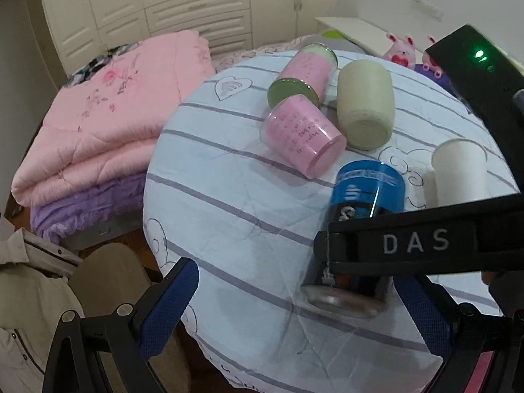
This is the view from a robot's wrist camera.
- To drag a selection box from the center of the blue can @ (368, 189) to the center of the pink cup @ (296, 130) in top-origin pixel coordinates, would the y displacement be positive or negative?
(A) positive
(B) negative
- B
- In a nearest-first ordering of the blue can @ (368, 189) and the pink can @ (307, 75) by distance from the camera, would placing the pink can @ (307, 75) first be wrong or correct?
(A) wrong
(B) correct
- A
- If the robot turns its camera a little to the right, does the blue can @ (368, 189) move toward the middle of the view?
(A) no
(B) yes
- B
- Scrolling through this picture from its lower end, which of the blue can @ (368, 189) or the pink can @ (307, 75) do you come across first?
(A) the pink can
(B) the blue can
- B
